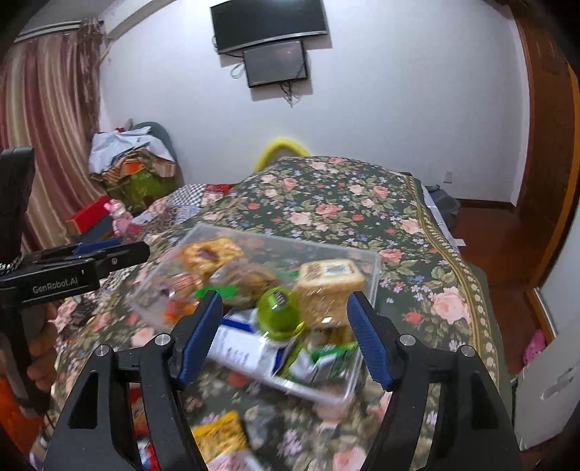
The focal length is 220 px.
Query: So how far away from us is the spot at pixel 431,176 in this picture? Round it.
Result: ~137 centimetres
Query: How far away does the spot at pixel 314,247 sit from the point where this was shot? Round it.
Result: ~25 centimetres
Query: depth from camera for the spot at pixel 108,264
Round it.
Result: ~12 centimetres
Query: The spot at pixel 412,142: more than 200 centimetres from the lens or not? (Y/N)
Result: N
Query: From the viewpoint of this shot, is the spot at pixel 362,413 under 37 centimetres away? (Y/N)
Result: Y
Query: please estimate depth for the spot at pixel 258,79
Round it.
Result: ~114 centimetres
